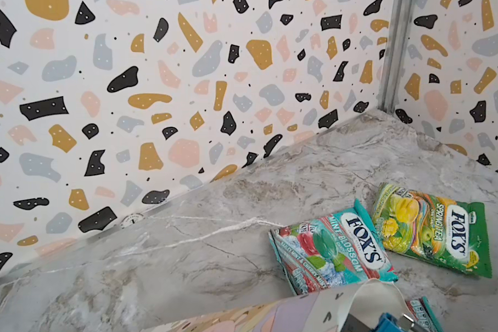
Operator: Shifting my gaze from the teal packet at (329, 251) to the green packet at (431, 228) in this shot, do my eyes move right or left?
Robot: right
Operator: If the green packet at (431, 228) were mistakenly moved to exactly where the teal packet at (329, 251) is, would it shift to the right or left?
Robot: left
